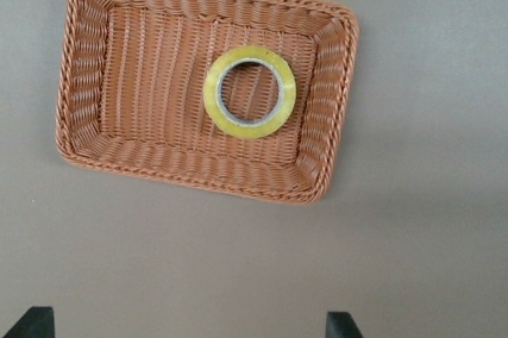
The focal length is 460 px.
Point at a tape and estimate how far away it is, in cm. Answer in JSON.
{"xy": [233, 126], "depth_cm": 57.3}
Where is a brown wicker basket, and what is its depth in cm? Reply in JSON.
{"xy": [146, 31], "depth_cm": 59.8}
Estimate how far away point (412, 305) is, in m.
0.660
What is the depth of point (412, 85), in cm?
60.5
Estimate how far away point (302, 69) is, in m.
0.602
